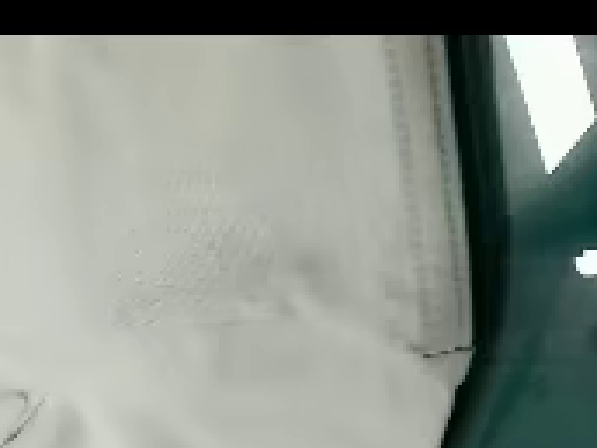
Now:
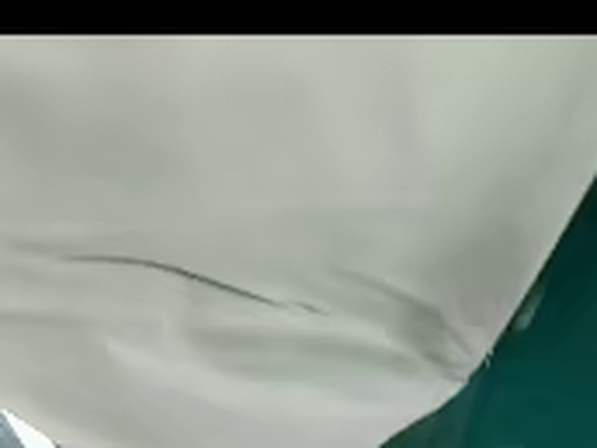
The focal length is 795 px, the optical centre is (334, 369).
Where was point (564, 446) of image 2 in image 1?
out of view
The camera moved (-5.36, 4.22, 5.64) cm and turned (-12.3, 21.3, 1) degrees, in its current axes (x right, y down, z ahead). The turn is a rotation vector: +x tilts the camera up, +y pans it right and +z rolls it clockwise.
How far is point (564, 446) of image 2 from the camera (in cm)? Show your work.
Same point in image 1: out of view, so can't triangulate
Depth ≈ 23.0 cm
